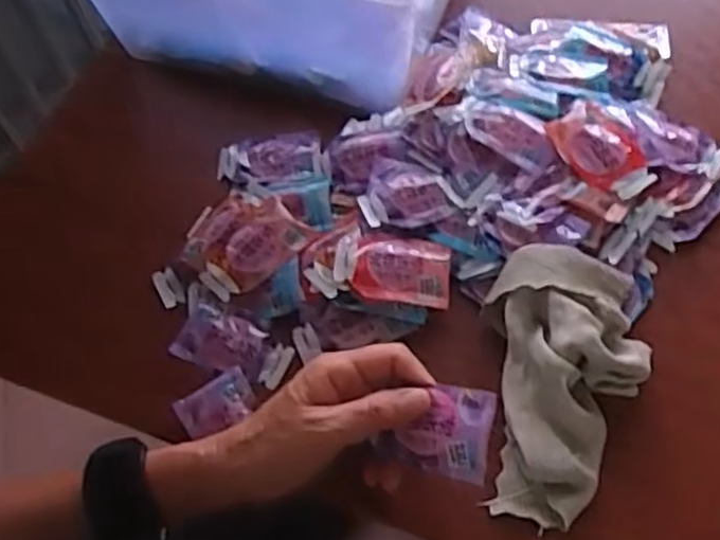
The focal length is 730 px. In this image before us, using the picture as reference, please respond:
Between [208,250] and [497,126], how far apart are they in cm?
22.5

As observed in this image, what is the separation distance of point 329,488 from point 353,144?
254 mm

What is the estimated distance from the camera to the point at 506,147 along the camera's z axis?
521mm

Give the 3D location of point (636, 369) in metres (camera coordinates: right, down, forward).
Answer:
(0.169, 0.061, 0.443)

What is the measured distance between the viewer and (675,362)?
1.541 feet

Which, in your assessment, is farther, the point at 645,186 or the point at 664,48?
the point at 664,48

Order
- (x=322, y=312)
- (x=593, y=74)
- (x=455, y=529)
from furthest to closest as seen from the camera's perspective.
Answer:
(x=593, y=74) → (x=322, y=312) → (x=455, y=529)

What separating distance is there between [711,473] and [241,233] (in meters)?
0.341

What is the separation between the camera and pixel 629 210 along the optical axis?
0.502m

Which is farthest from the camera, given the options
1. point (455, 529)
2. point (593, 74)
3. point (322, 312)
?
point (593, 74)

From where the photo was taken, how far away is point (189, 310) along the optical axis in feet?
1.675

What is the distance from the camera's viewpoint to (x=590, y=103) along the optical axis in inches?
21.84

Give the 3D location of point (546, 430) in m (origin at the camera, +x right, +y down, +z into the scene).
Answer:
(0.112, 0.096, 0.437)

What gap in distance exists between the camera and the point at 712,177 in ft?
1.729

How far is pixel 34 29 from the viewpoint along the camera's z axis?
2.984 ft

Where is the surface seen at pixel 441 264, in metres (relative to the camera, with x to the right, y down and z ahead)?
(0.056, -0.004, 0.503)

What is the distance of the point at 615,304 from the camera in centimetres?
46.8

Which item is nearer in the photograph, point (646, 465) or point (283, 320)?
point (646, 465)

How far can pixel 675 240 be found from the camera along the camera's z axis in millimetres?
511

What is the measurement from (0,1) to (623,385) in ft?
2.670

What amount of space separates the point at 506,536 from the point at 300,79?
1.210 feet

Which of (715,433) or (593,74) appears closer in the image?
(715,433)

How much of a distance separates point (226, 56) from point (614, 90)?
1.014 feet
